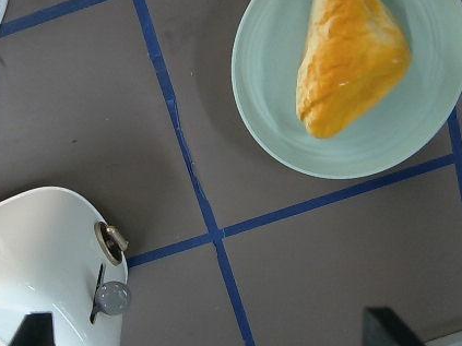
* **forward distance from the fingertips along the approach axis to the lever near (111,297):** 17.4 centimetres
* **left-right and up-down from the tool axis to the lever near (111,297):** left 5.0 centimetres / down 6.9 centimetres
